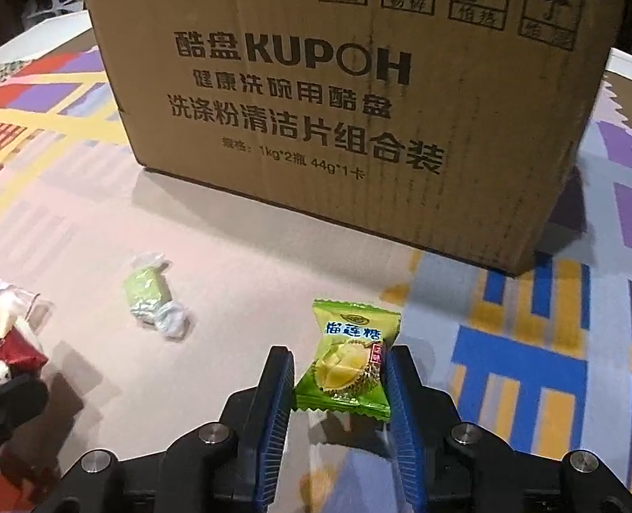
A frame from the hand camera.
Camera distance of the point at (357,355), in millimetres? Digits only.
112
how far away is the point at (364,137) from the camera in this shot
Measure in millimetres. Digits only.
149
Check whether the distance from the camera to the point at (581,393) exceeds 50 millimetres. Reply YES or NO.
YES
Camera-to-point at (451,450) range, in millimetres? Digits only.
71
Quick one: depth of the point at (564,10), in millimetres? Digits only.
80
